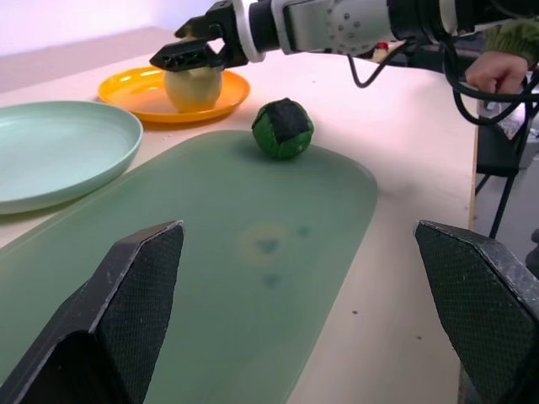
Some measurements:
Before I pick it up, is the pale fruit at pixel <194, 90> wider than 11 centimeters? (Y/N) N
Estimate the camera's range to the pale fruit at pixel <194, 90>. approx. 39 centimeters
